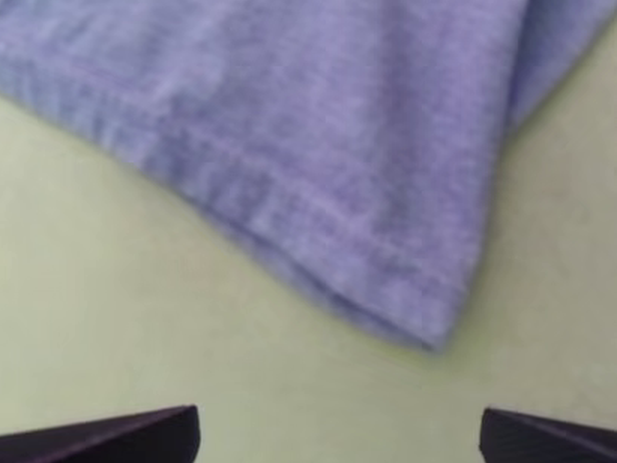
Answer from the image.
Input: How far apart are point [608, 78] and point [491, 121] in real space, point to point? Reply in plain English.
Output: Point [608, 78] and point [491, 121] are 1.9 in apart.
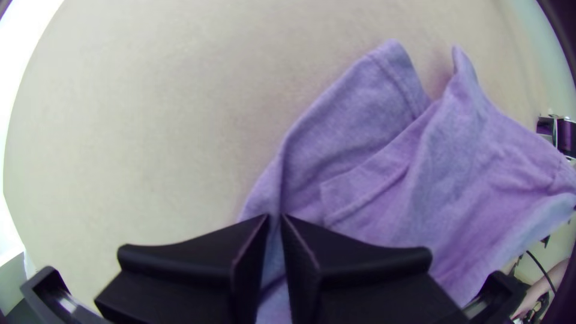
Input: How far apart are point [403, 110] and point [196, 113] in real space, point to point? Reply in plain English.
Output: Point [403, 110] and point [196, 113] are 5.0 in apart.
